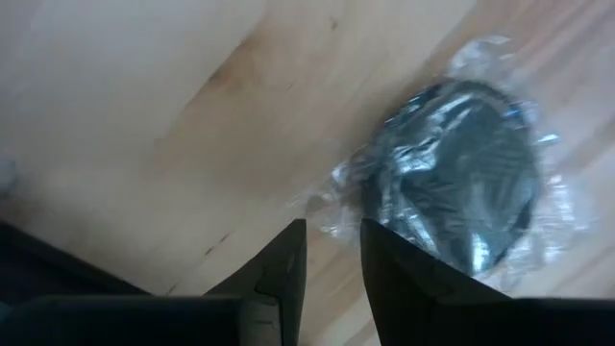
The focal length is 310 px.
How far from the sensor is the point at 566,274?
0.180 metres

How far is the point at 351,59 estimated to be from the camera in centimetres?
10.4

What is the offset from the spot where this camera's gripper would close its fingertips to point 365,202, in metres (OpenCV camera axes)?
(0.012, -0.008, 0.016)

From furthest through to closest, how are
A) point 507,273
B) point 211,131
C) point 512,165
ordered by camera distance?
1. point 507,273
2. point 512,165
3. point 211,131

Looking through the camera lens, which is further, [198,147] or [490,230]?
[490,230]

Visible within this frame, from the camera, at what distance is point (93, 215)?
0.108 m

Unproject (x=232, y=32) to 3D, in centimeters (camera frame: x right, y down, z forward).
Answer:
(-2.3, -4.3, 9.3)

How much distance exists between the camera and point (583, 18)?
4.55 inches

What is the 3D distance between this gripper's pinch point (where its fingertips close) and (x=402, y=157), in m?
0.037

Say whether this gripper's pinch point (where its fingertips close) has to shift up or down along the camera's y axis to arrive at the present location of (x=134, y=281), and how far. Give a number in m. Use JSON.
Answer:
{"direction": "down", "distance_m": 0.022}

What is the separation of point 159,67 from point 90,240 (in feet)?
0.222

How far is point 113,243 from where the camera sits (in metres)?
0.113

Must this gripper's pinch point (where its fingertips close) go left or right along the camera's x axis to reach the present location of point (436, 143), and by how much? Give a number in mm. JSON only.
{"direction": "right", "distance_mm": 38}

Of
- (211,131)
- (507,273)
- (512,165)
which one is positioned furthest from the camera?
(507,273)

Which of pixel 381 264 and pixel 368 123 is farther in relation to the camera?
pixel 368 123

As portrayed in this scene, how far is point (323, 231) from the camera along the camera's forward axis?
131 mm

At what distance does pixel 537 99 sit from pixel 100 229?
0.176 metres

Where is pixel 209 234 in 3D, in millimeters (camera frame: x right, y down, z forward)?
(-39, 23, 120)

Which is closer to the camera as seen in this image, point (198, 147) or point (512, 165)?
point (198, 147)

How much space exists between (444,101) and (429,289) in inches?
3.04

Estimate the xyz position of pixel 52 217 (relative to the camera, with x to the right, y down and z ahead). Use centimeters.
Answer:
(-8.7, 1.4, 10.5)

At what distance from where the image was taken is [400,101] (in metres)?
0.114

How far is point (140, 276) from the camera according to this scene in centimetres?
12.1

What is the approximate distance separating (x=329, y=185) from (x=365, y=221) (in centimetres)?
2.4

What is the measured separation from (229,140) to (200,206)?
28mm

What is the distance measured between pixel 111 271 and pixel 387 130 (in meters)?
0.118

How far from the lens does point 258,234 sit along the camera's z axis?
0.125 metres
